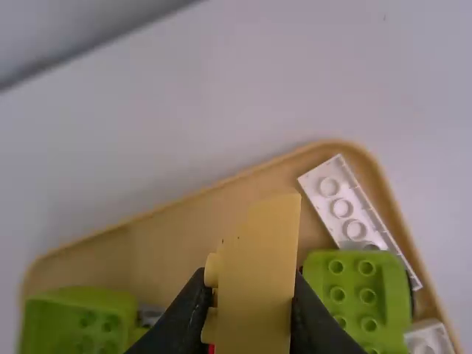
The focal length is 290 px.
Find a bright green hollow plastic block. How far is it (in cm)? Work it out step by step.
Location: (74, 320)
Opposite edges: (23, 320), (135, 320)
Size in the image = 135 − 23 = 112 px
True size ≈ 6.9 cm
Distance = focal length × true size / size in the image = 290 × 6.9 / 112 = 17.9 cm
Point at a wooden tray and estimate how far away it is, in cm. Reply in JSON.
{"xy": [146, 256], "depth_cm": 21.4}
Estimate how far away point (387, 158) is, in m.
0.202
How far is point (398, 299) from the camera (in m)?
0.160
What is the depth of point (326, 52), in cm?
20.9
